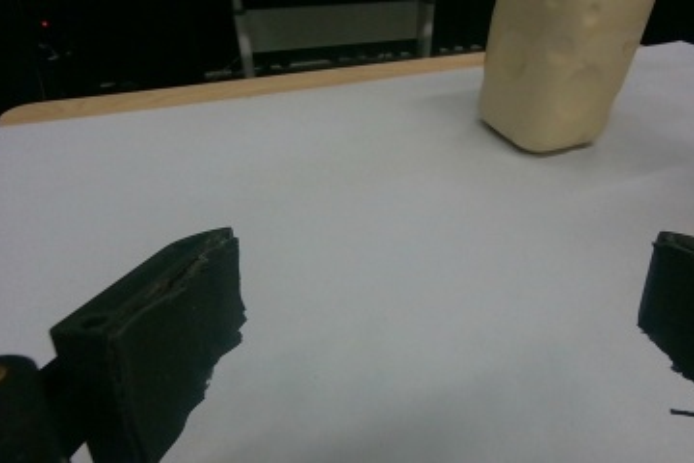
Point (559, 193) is zero millimetres above the table.
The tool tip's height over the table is seventy-six millimetres.
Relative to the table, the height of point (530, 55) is sixty-nine millimetres.
